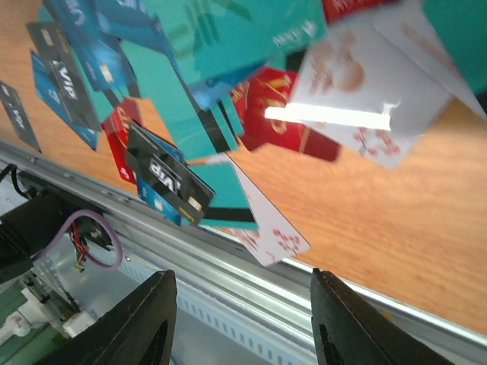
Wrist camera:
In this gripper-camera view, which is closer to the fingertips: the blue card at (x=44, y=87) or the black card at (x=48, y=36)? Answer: black card
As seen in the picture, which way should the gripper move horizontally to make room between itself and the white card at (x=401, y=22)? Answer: left
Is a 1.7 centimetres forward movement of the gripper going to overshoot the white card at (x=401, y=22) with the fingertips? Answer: no
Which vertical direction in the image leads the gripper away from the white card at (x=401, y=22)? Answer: down
